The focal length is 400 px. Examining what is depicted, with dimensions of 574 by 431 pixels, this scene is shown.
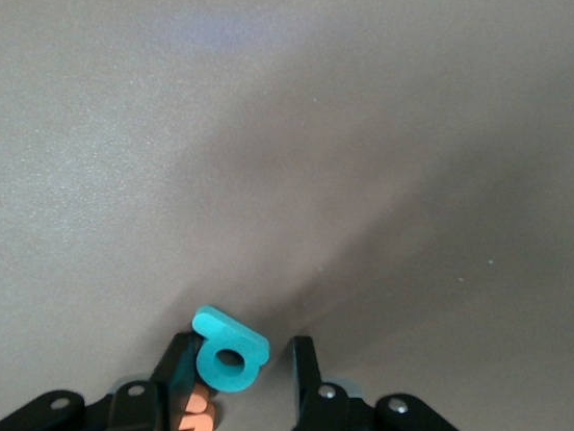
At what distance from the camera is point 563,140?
148mm

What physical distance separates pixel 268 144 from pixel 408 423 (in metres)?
0.096

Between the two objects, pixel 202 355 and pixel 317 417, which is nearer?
pixel 317 417

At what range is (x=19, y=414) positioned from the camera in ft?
0.339

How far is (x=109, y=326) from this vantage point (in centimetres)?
15.3

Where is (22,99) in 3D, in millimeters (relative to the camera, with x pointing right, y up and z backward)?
(-94, 41, -137)

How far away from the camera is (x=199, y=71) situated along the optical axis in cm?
13.9

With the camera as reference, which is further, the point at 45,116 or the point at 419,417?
the point at 45,116

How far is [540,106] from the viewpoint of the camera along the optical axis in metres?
0.146

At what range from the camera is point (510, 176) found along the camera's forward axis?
0.491 feet

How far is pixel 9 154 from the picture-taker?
0.140 m

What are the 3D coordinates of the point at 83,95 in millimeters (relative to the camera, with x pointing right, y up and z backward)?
(-72, 42, -138)

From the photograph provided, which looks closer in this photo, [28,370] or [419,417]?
[419,417]

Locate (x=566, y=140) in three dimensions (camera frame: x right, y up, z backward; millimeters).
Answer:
(101, 27, -148)

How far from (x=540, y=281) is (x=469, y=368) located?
4.3cm

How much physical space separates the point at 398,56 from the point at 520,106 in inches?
1.88

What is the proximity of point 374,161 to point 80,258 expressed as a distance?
0.115m

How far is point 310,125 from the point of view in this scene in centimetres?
14.3

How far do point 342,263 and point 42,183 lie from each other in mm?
115

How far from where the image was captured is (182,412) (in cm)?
13.9
